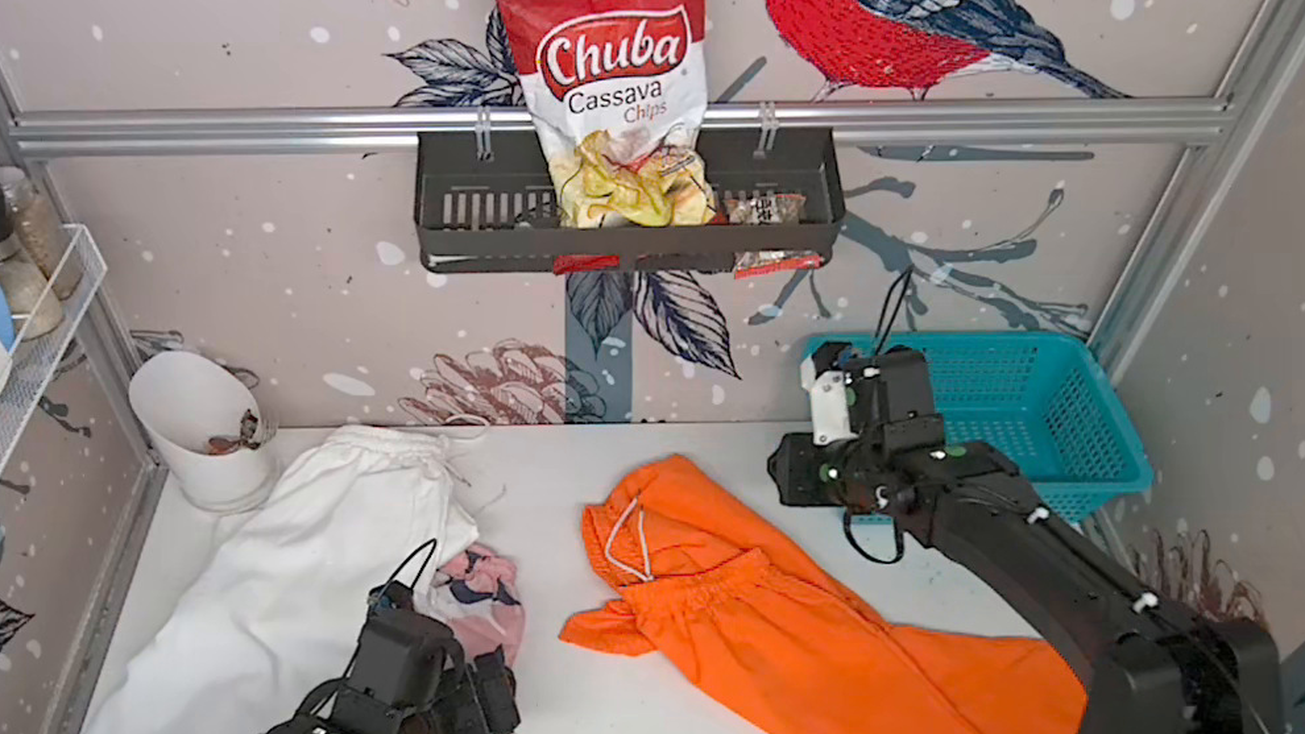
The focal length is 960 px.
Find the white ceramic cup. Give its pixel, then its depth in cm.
(207, 426), 113.2 cm
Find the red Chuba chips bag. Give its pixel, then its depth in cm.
(609, 57), 81.0 cm
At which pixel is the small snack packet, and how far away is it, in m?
(746, 207), 0.924 m
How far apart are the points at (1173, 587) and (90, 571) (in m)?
1.262
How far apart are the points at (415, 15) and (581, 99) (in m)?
0.197
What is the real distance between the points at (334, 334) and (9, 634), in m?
0.491
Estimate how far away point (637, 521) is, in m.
1.101
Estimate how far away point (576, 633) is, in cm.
103.4
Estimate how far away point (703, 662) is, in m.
0.988
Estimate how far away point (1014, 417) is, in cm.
123.9
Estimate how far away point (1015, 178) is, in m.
1.047
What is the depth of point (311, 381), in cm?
123.4
